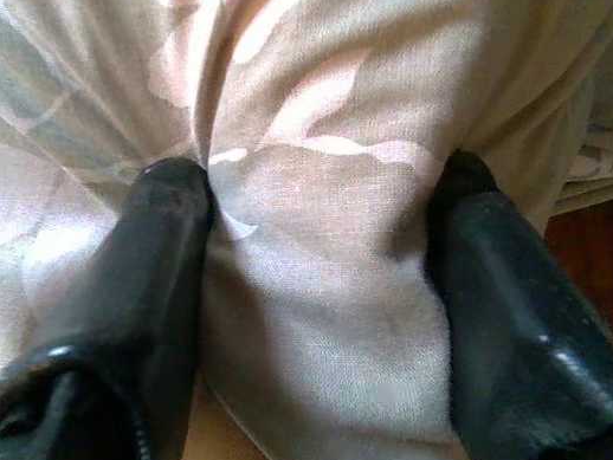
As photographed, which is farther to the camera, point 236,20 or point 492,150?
point 492,150

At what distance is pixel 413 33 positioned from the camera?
6.4 cm

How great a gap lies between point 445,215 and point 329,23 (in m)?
0.03

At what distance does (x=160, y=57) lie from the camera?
0.269 ft

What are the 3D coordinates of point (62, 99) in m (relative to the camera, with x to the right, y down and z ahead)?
(-0.044, -0.023, 0.085)

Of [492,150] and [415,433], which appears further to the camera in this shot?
[492,150]

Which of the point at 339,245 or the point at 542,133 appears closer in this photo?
the point at 339,245

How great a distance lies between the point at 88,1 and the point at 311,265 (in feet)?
0.19

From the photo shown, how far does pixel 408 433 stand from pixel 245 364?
2.7 cm

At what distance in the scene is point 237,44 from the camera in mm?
73

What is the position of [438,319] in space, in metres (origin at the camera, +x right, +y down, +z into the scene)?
(0.020, 0.013, 0.071)

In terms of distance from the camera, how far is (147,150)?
9.0 centimetres

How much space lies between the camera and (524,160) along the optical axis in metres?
0.11

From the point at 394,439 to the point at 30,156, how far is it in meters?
0.08

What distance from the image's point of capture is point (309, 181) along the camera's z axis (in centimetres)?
7.2

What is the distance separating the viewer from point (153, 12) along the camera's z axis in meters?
0.08

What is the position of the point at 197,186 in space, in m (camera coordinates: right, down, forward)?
(-0.018, -0.007, 0.078)

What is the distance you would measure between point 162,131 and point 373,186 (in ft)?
0.14

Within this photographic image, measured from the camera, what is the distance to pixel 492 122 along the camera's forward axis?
8.7 centimetres

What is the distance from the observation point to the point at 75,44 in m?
0.08

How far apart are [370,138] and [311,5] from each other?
20 mm
